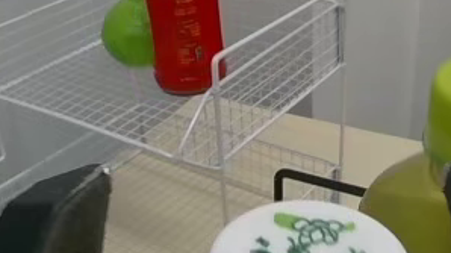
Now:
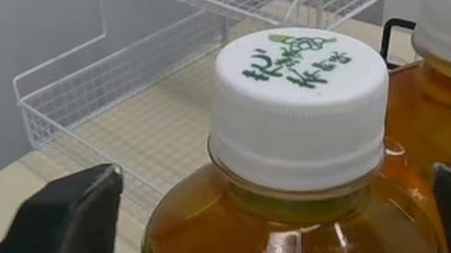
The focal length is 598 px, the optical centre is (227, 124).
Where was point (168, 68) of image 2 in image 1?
hidden
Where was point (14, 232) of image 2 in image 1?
on the gripper
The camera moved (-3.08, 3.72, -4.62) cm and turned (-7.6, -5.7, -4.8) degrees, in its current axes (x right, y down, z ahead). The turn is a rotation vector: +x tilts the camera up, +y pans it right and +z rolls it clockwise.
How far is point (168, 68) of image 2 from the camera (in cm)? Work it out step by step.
In image 1: hidden, so can't triangulate
Depth by eye ~ 71.4 cm
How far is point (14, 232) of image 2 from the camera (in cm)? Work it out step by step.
In image 1: it moves with the camera, so can't triangulate
Depth by eye ~ 8.1 cm
